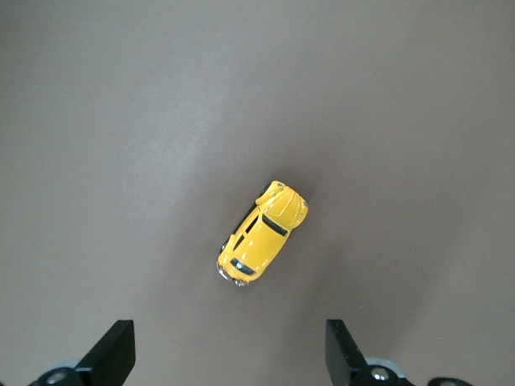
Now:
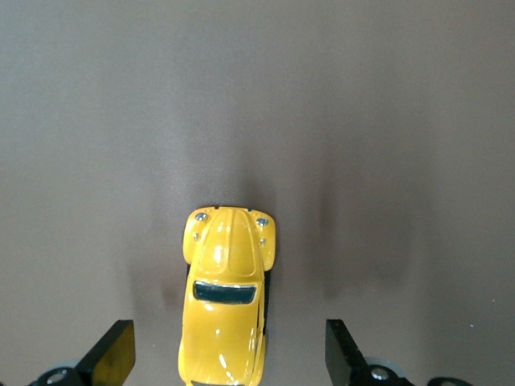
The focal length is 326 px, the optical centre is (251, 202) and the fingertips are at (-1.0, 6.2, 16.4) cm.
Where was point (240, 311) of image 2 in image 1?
[277, 238]
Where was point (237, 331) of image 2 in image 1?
[271, 246]
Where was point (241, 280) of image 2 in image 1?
[283, 225]
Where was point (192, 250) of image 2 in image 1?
[267, 199]
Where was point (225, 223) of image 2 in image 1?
[289, 196]
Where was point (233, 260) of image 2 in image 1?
[284, 214]
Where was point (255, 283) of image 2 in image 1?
[288, 229]
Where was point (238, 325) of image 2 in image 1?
[273, 243]
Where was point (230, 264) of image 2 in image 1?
[282, 215]
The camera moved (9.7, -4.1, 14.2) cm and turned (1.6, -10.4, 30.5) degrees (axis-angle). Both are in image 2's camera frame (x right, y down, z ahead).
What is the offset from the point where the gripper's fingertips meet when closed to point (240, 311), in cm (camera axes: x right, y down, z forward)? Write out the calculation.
In image 1: (277, 238)
Lens distortion: small
Corrected for the turn = (277, 238) rotated by (-1.6, 10.4, -30.5) degrees = (353, 214)
Parallax in x = 353 − 240 = 113 px
Pixels from centre = 353 − 251 = 102 px
Depth = (focal length × move right − pixels from centre × move ahead) / parallax = (326 × 9.7 − 102 × 14.2) / 113 = (3162.2 − 1448.4) / 113 = 1713.8 / 113 = 15.2 cm
Right of the camera = (x − centre x) × depth / focal length = (240 − 251) × 15.2 / 326 = -0.5 cm
Down from the camera = (y − centre y) × depth / focal length = (311 − 202) × 15.2 / 326 = 5.1 cm
Offset = (right, down, depth) − fingertips = (-0.5, 5.1, 15.2) − (-1.0, 6.2, 16.4) = (0.5, -1.1, -1.2) cm
If I closed now, would that point be between the fingertips? maybe
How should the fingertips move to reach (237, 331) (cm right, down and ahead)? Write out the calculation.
In image 1: (271, 246)
Lens distortion: small
Corrected for the turn = (271, 246) rotated by (-1.6, 10.4, -30.5) degrees = (352, 224)
Parallax in x = 352 − 237 = 115 px
Pixels from centre = 352 − 251 = 101 px
Depth = (focal length × move right − pixels from centre × move ahead) / parallax = (326 × 9.7 − 101 × 14.2) / 115 = (3162.2 − 1434.2) / 115 = 1728 / 115 = 15.0 cm
Right of the camera = (x − centre x) × depth / focal length = (237 − 251) × 15.0 / 326 = -0.6 cm
Down from the camera = (y − centre y) × depth / focal length = (331 − 202) × 15.0 / 326 = 5.9 cm
Offset = (right, down, depth) − fingertips = (-0.6, 5.9, 15.0) − (-1.0, 6.2, 16.4) = (0.4, -0.3, -1.4) cm
If I closed now, would that point be between the fingertips? yes
